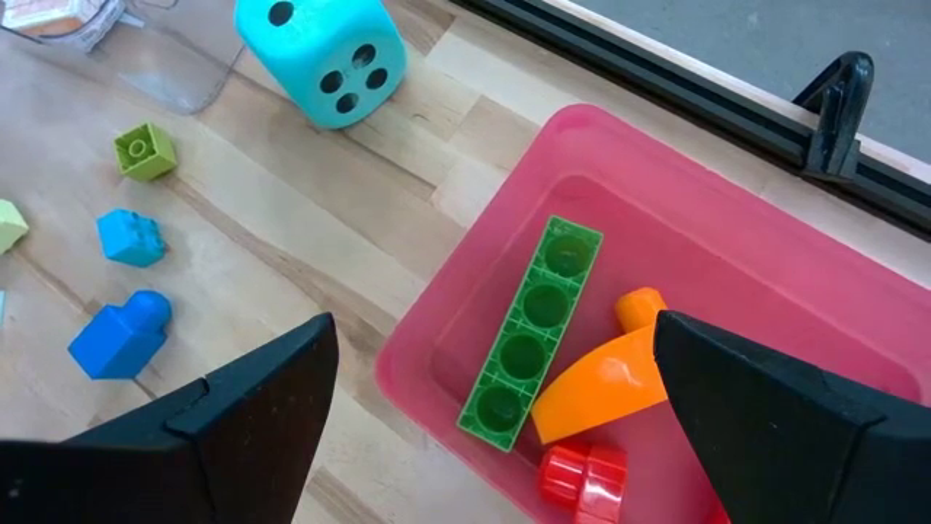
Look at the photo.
the long green block at pixel (531, 335) measured length ... 125 millimetres.
farther from viewpoint the small red block at pixel (582, 473) vs the long green block at pixel (531, 335) ... The long green block.
the long green block at pixel (531, 335) - width ... 32 millimetres.
